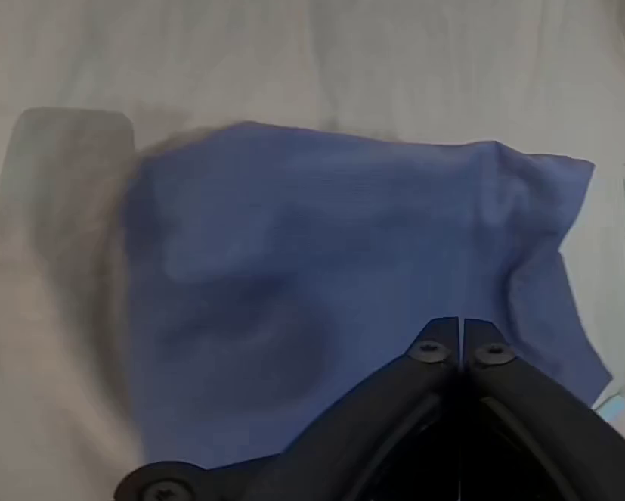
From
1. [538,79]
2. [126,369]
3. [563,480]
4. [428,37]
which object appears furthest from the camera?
[538,79]

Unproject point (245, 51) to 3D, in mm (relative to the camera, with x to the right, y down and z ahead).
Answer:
(-34, -85, 180)

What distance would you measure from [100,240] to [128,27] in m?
0.08

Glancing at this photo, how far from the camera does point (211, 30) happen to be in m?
0.17

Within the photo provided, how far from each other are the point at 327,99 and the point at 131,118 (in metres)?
0.09

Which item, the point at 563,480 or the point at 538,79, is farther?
the point at 538,79

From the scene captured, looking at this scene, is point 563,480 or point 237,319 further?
point 237,319

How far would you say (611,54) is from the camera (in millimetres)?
437

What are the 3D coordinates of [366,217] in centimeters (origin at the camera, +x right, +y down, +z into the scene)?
(2.5, -1.5, 19.6)

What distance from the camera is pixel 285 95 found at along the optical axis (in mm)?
190

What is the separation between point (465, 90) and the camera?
25.7 cm

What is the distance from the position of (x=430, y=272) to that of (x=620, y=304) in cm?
28.6

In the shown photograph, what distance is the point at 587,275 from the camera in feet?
1.06

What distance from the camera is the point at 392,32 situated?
0.23 meters

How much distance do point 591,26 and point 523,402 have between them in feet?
1.80

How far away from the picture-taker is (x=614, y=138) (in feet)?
1.30

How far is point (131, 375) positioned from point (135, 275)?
3.5 cm

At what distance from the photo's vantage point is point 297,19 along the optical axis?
0.19m

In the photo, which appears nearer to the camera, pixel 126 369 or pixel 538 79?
pixel 126 369

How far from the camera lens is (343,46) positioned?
20.8 centimetres

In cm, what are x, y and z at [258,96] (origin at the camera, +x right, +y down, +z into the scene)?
(-2.6, -6.5, 18.4)

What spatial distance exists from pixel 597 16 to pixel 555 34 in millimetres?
187

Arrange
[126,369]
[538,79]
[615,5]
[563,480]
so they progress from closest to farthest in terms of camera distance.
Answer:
1. [563,480]
2. [126,369]
3. [538,79]
4. [615,5]
